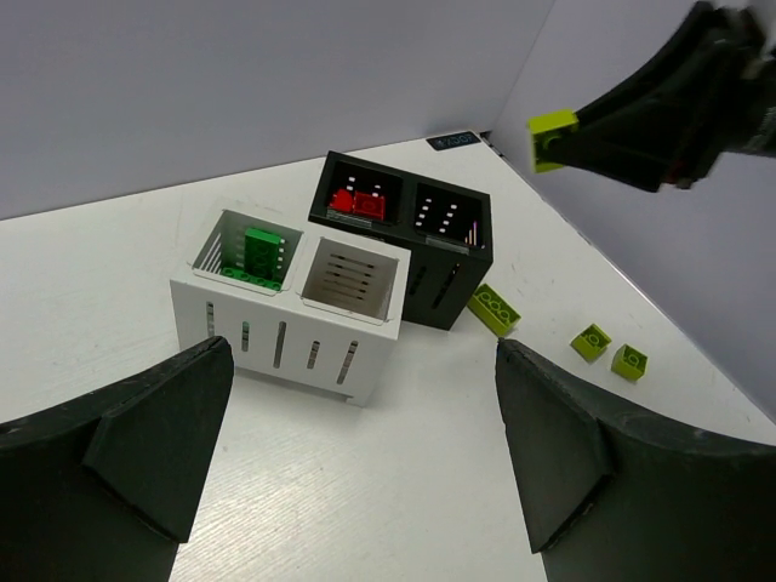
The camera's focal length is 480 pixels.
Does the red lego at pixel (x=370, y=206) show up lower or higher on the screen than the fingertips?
Higher
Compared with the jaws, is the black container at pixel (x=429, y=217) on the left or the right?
Right
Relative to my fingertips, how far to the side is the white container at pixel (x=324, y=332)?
Left 41 millimeters
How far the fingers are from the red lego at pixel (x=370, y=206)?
~377 millimeters
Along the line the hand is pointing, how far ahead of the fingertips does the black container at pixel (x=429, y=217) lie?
~346 millimeters
